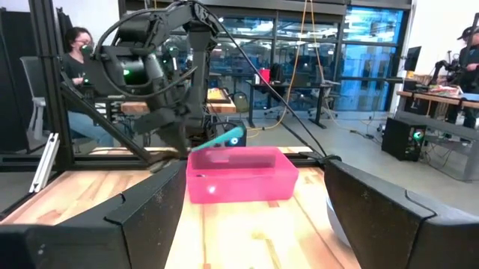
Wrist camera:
Operator: how far is the pink bin at column 248, row 176 in front of gripper along the direction its pointing
Use cm.
Robot: 36.7 cm.
Operator: Wrist camera view: which way, up or down, to aim the gripper at the pink bin at column 248, row 176?
Robot: Down.
